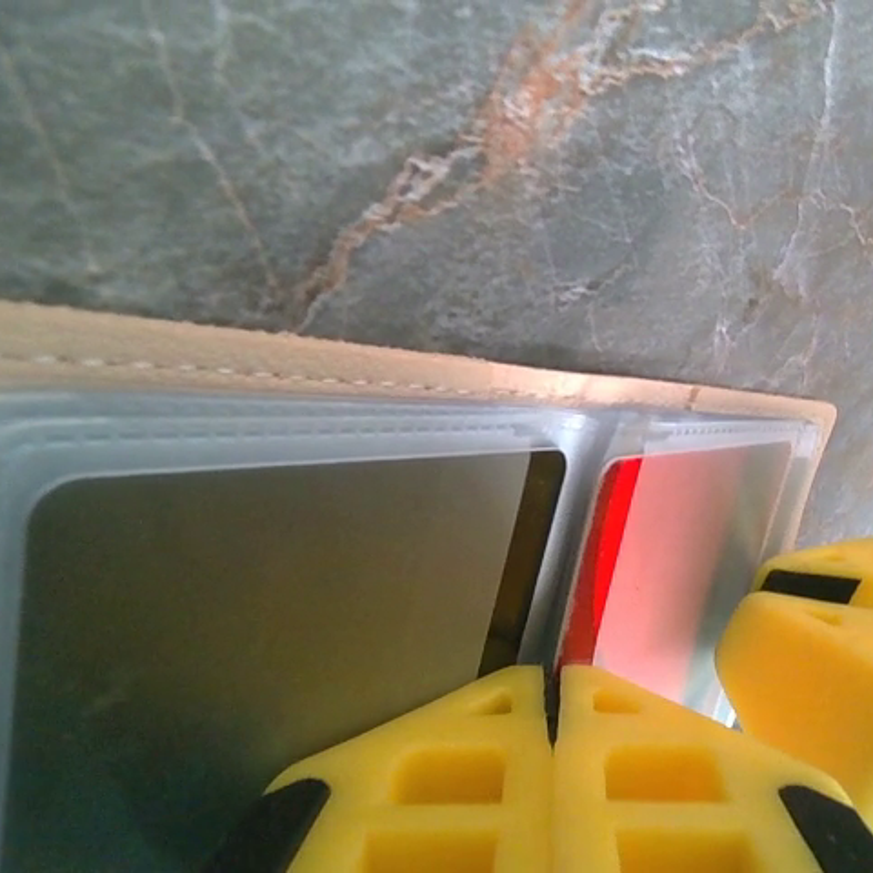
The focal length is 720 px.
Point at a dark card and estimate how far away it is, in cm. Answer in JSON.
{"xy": [279, 619], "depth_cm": 6.6}
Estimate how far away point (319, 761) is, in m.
0.068
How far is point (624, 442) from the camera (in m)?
0.099
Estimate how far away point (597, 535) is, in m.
0.099
